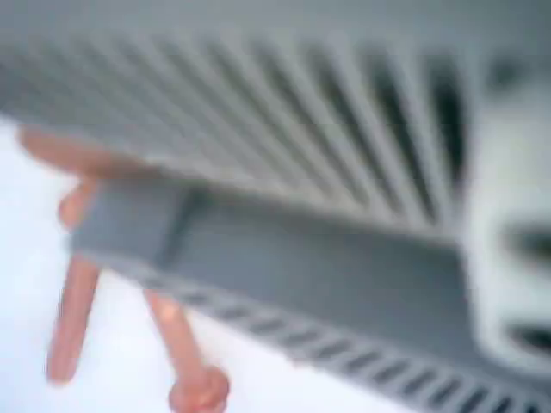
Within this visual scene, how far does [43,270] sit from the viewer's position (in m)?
0.25

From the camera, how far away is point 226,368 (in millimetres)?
199

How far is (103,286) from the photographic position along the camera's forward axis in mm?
236

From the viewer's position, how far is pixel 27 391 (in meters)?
0.20

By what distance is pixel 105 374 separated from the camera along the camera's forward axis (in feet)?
0.66

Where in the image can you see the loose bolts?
(72, 317)

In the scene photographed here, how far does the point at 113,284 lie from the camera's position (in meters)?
0.24
